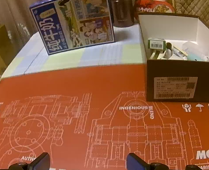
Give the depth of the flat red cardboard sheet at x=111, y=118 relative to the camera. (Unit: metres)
0.364 metres
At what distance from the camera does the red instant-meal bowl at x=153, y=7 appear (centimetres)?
69.3 centimetres
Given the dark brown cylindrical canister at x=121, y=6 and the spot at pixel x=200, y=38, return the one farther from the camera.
the dark brown cylindrical canister at x=121, y=6
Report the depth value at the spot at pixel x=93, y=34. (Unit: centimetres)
61.2 centimetres
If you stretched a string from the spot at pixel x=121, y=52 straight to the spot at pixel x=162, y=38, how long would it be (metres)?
0.190 metres
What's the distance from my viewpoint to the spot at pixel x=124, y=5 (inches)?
27.2 inches
